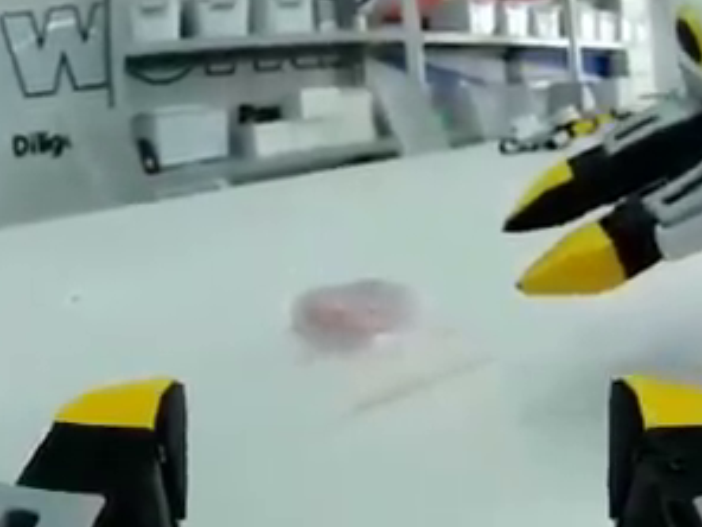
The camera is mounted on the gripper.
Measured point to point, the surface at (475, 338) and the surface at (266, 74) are 2.967 m apart.
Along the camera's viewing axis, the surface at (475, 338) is 0.317 m out.
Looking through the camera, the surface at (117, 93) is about 2.016 m away.
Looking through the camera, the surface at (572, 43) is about 3.085 m away.
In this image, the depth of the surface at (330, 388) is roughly 0.283 m.
